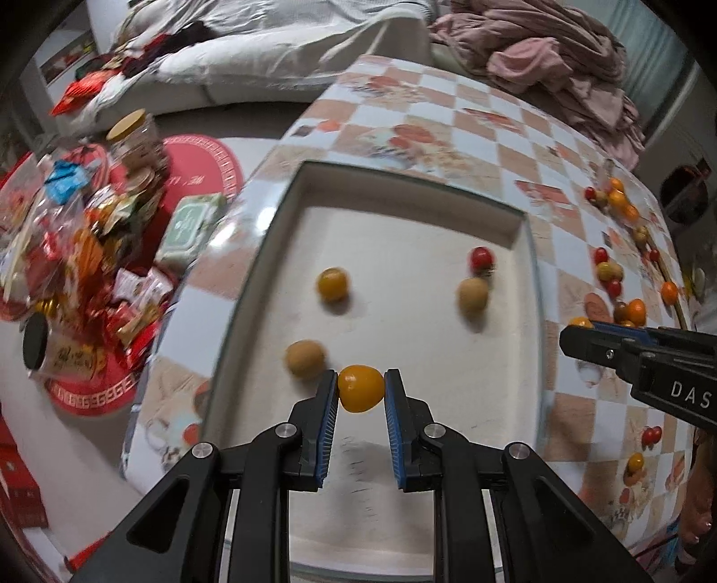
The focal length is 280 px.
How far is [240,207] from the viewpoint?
235 millimetres

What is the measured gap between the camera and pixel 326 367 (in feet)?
0.596

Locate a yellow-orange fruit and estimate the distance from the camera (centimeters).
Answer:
(361, 388), 11.0 centimeters

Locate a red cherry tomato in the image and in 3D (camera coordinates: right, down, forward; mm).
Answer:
(481,259), at (96, -37, 204)

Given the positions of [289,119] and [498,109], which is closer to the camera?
[498,109]

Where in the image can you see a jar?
[135, 139]

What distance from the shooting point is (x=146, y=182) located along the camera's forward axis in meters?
0.417

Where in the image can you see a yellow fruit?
(333, 284)

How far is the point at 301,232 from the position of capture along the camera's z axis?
224 mm

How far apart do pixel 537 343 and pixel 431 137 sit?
273mm

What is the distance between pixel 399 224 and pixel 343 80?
33.3cm

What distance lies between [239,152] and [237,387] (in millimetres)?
1220

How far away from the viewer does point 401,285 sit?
0.209 metres

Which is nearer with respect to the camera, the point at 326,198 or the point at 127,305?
the point at 326,198

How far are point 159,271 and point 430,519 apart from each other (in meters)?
0.475

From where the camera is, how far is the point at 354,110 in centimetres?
30.8

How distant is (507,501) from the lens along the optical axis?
0.166 feet

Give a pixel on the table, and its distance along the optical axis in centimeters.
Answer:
[448,117], 32.0 centimeters

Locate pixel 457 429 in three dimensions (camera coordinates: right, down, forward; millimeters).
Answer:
(67, 86, 171)

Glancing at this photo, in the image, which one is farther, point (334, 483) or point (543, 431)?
point (543, 431)

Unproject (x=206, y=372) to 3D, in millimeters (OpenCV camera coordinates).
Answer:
(-115, 49, 178)

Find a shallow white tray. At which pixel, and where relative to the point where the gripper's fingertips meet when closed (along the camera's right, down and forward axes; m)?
[403,189], offset (0.038, -0.138, 0.095)

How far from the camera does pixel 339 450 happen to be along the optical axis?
16.1 centimetres
